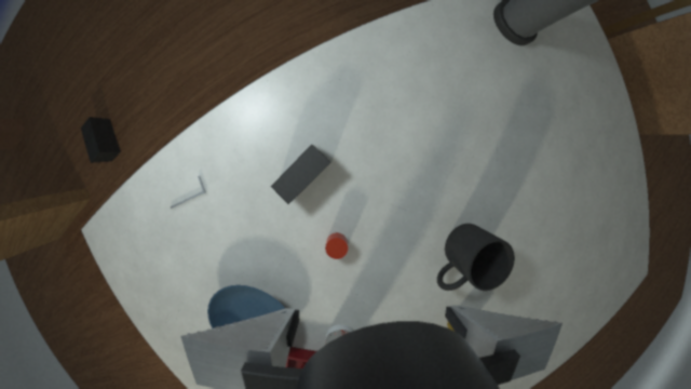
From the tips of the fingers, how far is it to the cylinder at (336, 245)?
0.236 m
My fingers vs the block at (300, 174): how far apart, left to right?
Left by 0.071 m
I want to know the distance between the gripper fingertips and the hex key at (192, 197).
0.357 m
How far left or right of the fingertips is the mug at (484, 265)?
Right by 0.202 m
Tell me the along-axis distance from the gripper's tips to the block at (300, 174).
0.210 m
